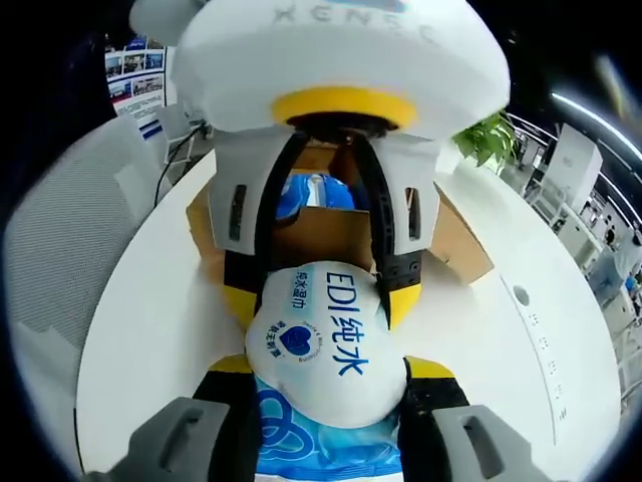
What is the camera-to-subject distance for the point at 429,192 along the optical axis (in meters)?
0.087

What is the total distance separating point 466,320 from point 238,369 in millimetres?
224

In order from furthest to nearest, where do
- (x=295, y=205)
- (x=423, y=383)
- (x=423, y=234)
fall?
(x=295, y=205)
(x=423, y=234)
(x=423, y=383)

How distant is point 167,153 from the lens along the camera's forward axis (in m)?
1.230

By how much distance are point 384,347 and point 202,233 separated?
0.499 ft

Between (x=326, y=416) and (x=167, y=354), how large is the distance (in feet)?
0.523

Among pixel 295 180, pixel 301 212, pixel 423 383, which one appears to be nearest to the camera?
pixel 423 383

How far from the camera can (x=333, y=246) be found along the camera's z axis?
0.529 ft

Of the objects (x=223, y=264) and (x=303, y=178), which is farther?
(x=303, y=178)

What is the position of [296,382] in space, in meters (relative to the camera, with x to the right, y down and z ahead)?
(-0.014, 0.049, 0.073)

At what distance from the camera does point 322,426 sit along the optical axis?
0.207ft

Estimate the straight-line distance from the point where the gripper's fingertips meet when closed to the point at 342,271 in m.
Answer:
0.048

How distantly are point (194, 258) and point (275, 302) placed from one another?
0.168 m

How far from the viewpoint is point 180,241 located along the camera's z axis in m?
0.225

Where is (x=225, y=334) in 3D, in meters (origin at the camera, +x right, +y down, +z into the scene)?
(-0.091, 0.066, 0.157)

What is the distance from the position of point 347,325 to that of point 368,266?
0.284 ft

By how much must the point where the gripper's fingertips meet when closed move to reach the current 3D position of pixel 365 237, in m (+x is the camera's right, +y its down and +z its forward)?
(0.014, -0.071, 0.029)

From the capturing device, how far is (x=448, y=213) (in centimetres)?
13.2

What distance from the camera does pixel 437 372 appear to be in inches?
3.06

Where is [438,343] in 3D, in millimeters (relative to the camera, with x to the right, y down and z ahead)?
(103, 82, 173)

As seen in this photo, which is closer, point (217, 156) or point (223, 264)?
point (217, 156)

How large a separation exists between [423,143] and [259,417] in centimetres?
12.7

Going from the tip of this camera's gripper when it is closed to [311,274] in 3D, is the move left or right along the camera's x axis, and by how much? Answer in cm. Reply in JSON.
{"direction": "left", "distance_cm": 2.4}

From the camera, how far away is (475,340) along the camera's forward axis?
0.175 m

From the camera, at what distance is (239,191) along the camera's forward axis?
3.41 inches

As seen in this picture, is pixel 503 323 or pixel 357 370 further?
pixel 503 323

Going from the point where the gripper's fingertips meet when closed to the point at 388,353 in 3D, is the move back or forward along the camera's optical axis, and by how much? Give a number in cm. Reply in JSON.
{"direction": "back", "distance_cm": 4.0}
